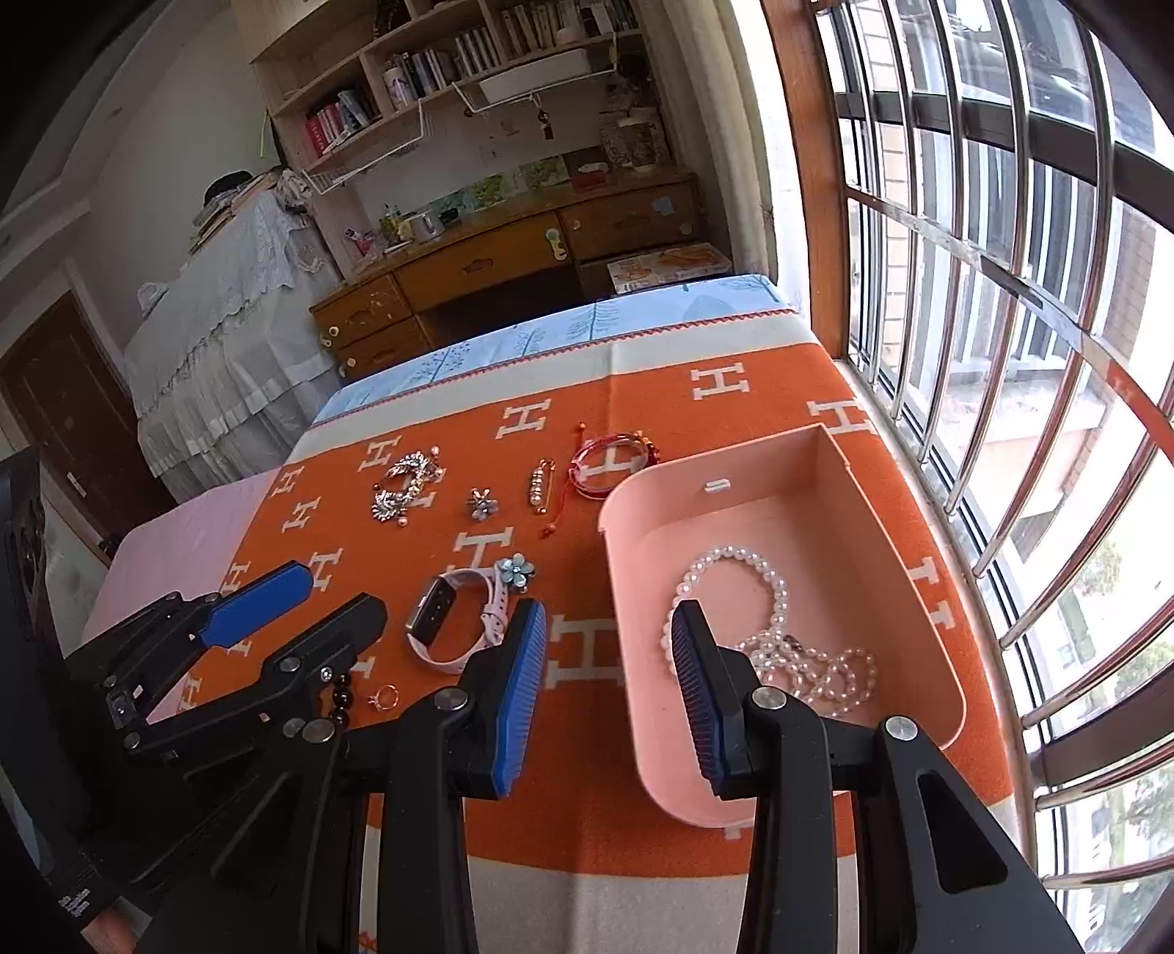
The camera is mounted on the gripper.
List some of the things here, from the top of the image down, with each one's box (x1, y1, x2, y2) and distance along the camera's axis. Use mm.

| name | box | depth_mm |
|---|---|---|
| wooden desk | [311, 168, 704, 380] | 1144 |
| red string bracelet | [542, 423, 660, 538] | 305 |
| pink plastic tray | [599, 425, 965, 828] | 255 |
| white pearl necklace | [660, 545, 878, 717] | 183 |

